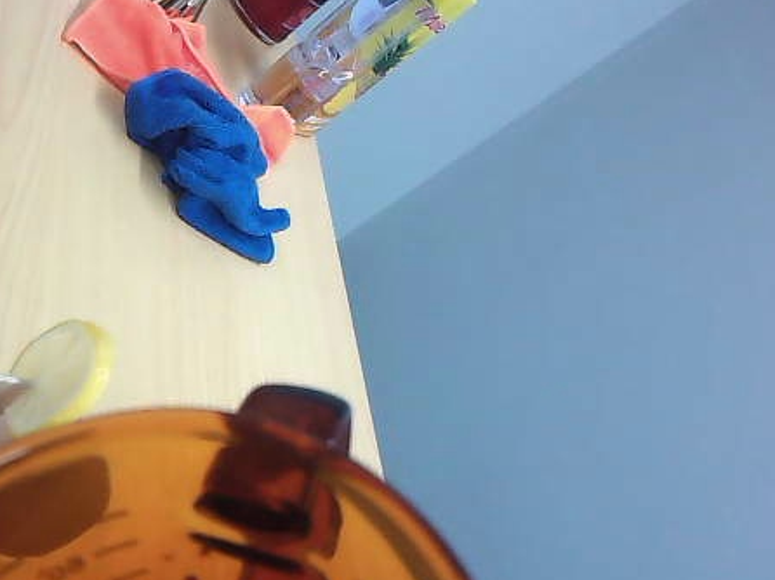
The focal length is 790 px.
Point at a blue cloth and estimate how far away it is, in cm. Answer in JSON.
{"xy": [205, 145], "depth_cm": 60.4}
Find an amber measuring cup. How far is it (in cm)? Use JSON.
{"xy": [113, 561], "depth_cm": 8.3}
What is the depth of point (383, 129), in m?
2.301
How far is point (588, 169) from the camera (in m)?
2.074
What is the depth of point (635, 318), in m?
1.790
